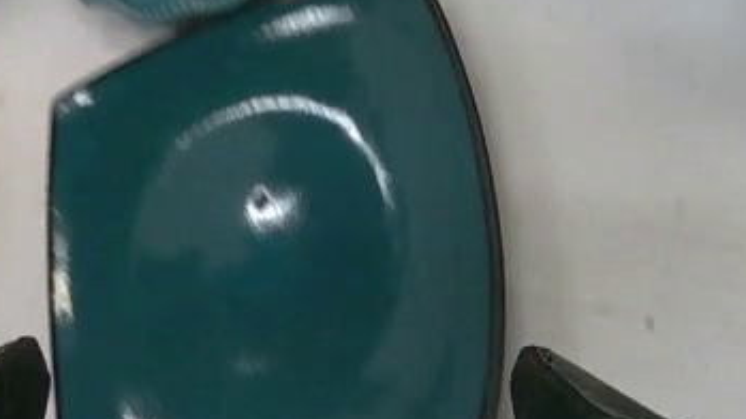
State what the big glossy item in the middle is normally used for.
Serving or eating food

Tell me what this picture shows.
A glossy teal, squarish plate with a dark rim lies on a whitish surface, with dark gripper fingertips at the lower edges and part of another teal item at the top.

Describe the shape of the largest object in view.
Squarish with gently curved sides

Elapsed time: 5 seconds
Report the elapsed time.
The elapsed time is 5 seconds.

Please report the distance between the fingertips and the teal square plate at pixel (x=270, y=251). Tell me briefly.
Looks like 14 cm.

